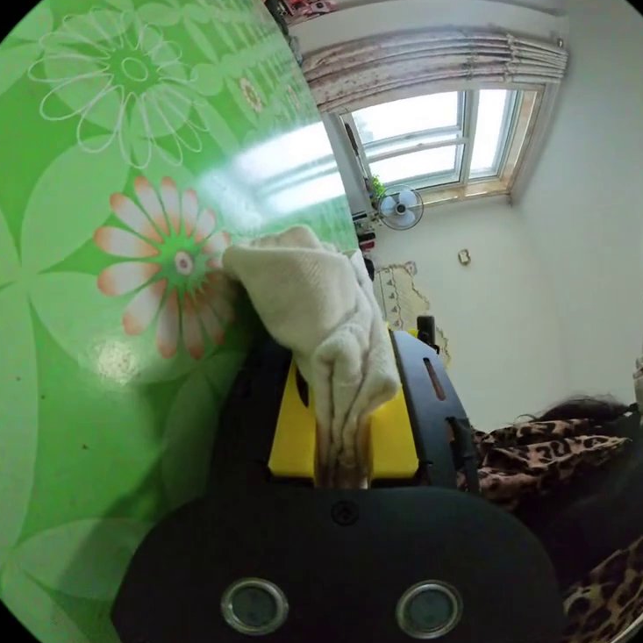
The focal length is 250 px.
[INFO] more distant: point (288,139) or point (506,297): point (506,297)
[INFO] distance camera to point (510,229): 8.7 feet
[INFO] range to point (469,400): 8.8 feet
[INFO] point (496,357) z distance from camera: 8.6 feet
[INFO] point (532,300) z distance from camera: 8.1 feet
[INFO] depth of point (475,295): 9.2 feet
